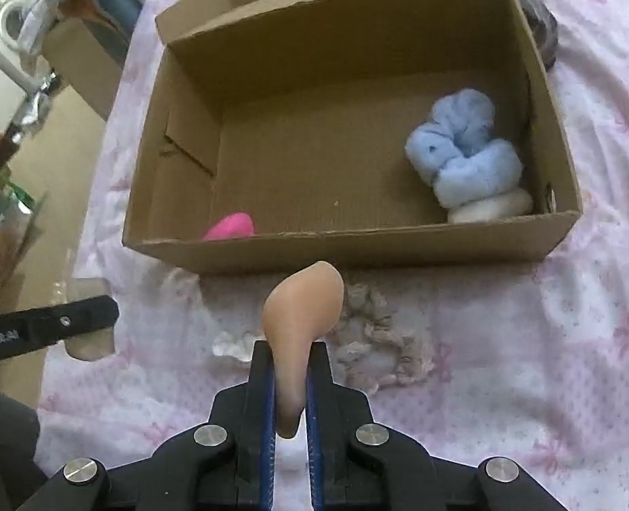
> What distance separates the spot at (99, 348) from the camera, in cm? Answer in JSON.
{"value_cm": 22}
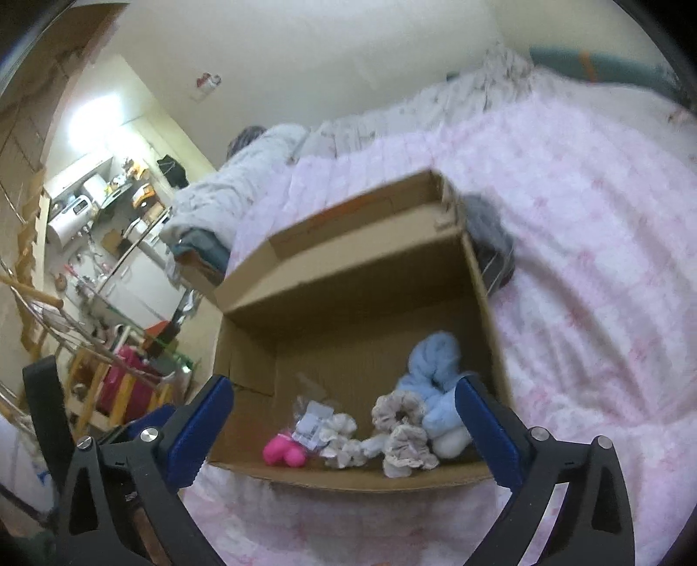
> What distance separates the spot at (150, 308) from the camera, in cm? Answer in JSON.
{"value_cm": 214}
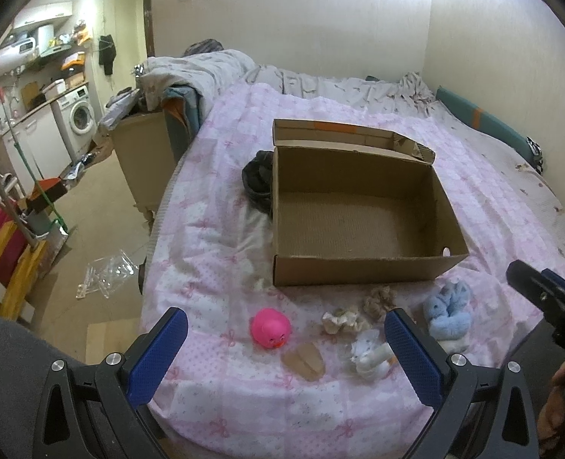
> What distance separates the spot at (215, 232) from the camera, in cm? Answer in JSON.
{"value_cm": 38}
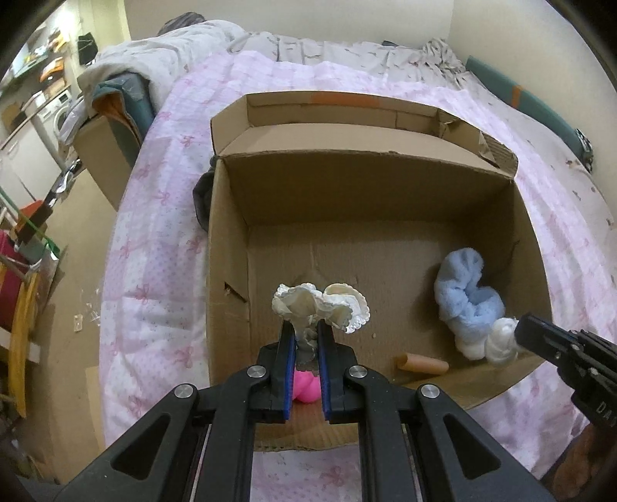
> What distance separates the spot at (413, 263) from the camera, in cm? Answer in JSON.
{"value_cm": 24}
